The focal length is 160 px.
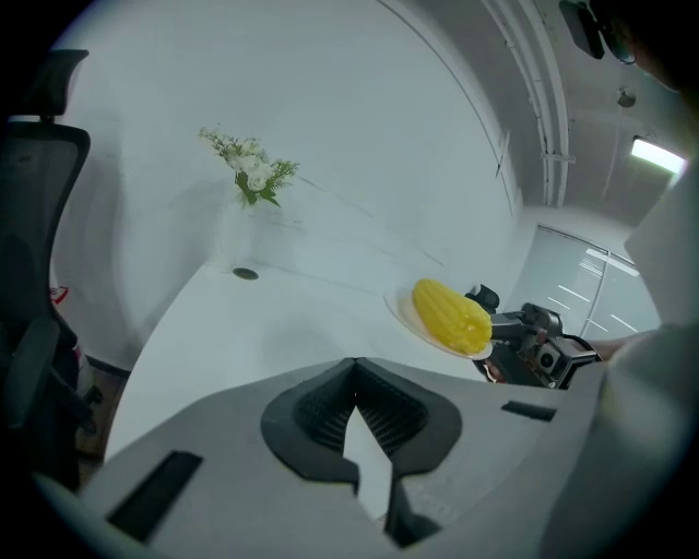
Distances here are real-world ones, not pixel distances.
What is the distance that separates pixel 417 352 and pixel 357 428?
31.2 cm

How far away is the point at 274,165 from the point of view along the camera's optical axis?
33.2cm

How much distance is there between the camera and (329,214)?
0.580 meters

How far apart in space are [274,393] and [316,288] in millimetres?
495

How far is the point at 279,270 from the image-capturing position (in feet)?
1.836

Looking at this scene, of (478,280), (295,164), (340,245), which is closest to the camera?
(295,164)

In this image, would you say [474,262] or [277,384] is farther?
[474,262]

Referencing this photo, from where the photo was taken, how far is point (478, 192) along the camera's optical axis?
0.998 metres

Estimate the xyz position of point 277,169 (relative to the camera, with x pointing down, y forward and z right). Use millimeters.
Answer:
(-265, 338, -178)

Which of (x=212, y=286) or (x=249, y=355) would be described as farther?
(x=212, y=286)

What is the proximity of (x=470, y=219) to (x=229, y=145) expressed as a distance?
55.85 inches

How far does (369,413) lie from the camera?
0.087m

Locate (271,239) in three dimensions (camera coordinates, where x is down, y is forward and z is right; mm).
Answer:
(-133, 515, -269)

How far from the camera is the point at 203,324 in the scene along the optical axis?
20.3 cm

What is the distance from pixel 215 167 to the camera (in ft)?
1.128

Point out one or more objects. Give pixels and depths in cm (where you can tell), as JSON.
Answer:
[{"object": "plain white wall", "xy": [359, 131], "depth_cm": 50.1}, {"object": "ceiling light", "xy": [658, 154]}]

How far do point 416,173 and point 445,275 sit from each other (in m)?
0.763

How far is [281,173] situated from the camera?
0.343 metres
